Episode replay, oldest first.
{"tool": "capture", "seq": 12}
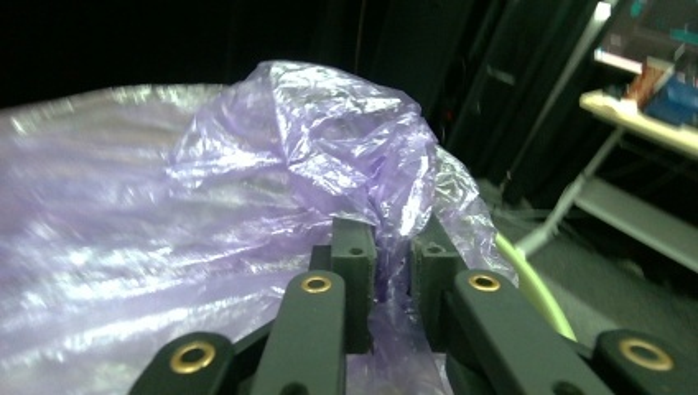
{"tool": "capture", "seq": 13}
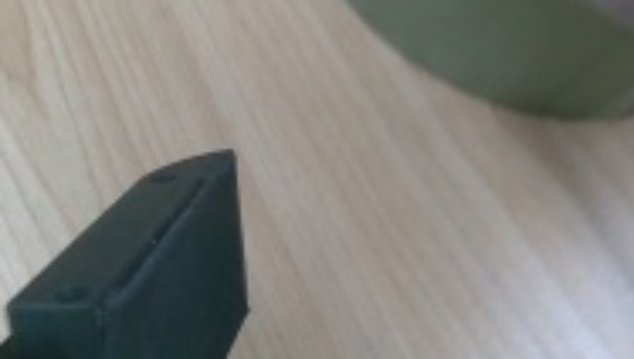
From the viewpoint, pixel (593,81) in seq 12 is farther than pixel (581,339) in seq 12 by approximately 0.29 m.
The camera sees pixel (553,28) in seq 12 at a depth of 1.70 m.
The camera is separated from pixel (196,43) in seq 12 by 1.27 m.
